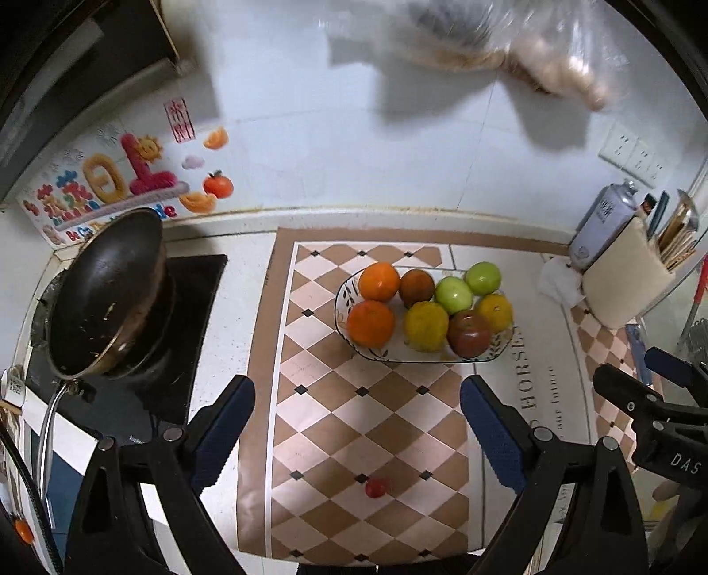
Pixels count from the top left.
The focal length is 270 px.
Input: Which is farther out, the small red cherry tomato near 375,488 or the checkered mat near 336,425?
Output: the checkered mat
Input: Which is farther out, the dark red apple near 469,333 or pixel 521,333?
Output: pixel 521,333
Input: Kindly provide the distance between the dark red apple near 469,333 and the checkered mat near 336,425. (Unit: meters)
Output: 0.210 meters
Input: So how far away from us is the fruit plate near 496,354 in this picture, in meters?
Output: 0.347 meters
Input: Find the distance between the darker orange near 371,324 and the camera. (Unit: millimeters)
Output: 342 millimeters
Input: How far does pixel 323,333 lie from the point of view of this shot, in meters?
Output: 0.396 meters
